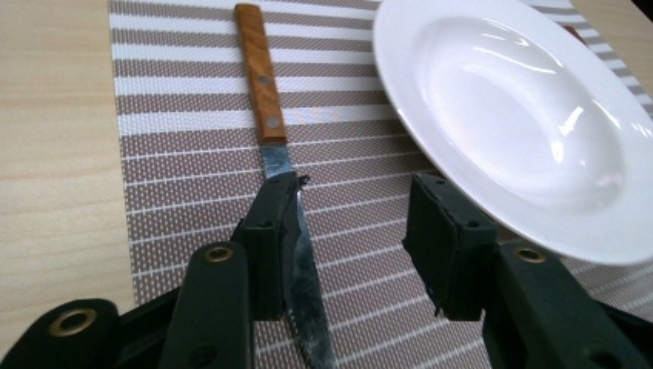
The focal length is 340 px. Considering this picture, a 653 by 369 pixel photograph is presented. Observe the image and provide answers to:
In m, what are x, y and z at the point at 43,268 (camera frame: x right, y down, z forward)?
(-0.099, 0.029, 0.116)

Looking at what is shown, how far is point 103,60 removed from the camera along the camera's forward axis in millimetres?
162

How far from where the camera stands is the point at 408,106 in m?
0.16

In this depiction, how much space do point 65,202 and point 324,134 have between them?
11.8 cm

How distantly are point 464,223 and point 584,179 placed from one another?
19.0 centimetres

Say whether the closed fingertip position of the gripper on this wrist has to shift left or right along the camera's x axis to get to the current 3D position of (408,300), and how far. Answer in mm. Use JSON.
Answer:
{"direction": "right", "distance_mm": 28}

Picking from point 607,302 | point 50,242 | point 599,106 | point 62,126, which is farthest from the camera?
point 599,106

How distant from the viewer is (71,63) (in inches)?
6.15

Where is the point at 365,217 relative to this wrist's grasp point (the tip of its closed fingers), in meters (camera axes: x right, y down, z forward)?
(0.010, 0.009, 0.051)

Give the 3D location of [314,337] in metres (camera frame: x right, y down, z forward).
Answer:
(-0.005, 0.060, 0.131)

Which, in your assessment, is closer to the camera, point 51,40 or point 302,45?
point 51,40

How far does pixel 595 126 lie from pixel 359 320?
218mm

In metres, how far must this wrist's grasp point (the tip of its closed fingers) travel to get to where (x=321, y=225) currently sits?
0.04

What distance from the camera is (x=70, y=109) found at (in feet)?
0.48

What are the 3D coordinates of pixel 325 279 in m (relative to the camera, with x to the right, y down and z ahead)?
(0.000, 0.041, 0.144)

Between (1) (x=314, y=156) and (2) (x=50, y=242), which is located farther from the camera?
(1) (x=314, y=156)

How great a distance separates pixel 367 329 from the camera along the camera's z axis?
0.14 metres

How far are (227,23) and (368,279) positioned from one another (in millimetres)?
167

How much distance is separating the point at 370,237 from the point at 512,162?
0.370 feet

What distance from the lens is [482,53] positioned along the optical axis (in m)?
0.24

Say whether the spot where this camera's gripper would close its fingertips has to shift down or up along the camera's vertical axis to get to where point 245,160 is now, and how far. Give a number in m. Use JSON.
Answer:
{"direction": "up", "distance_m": 0.019}

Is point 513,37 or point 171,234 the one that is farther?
point 513,37

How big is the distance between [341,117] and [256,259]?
0.13 m

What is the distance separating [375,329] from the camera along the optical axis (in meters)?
0.14

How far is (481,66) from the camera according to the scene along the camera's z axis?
0.24m

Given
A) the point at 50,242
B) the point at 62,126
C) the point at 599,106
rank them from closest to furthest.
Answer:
the point at 50,242 → the point at 62,126 → the point at 599,106

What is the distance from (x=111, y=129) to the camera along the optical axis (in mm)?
147
